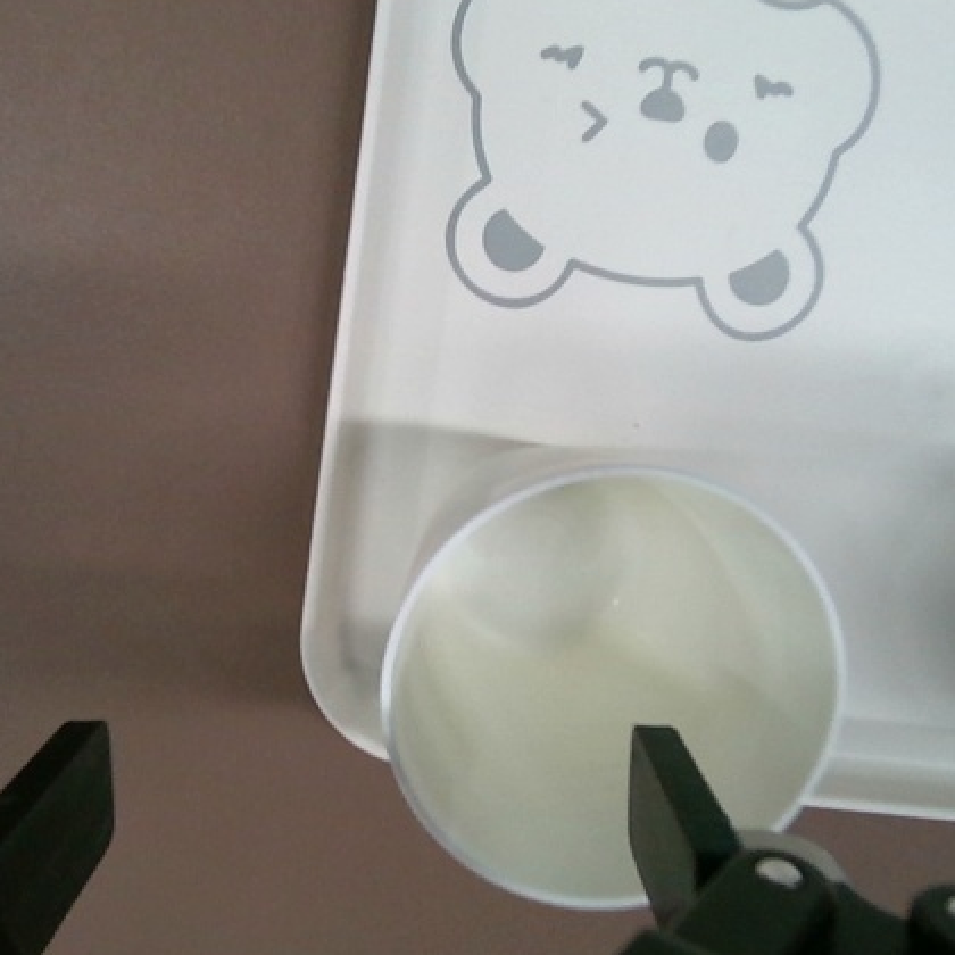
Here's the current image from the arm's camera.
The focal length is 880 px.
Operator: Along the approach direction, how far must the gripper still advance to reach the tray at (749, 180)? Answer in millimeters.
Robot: Approx. 60 mm.
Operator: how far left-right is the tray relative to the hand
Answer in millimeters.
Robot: Right 89 mm.
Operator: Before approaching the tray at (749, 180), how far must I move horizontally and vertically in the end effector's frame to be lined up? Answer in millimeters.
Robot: Right 89 mm and up 120 mm.
